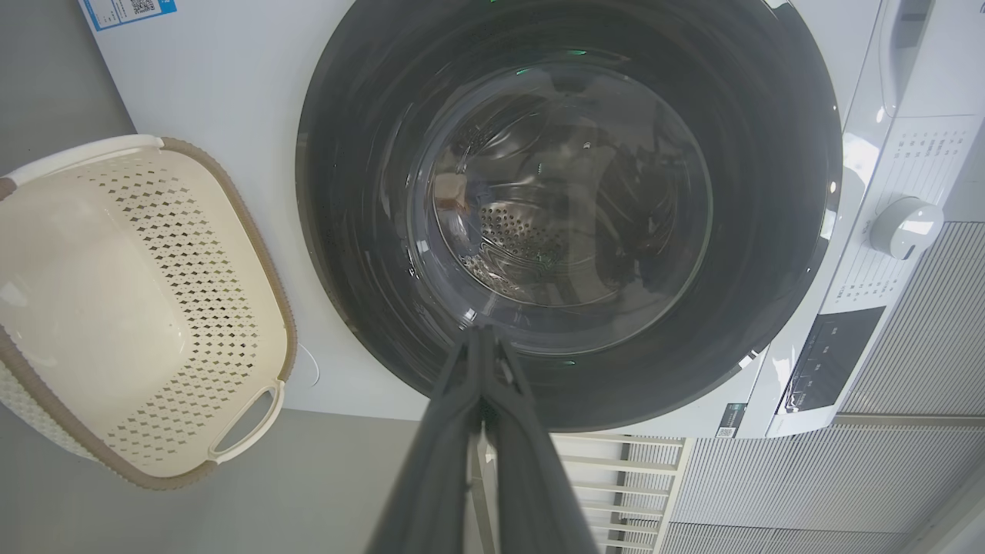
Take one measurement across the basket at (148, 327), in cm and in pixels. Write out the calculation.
Physical size: about 28.8 cm
Endpoints: (148, 135), (148, 487)
Size in the image = 487 - 135 = 352 px
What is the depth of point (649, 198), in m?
0.359
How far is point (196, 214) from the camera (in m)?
0.391
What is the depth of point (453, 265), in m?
0.433
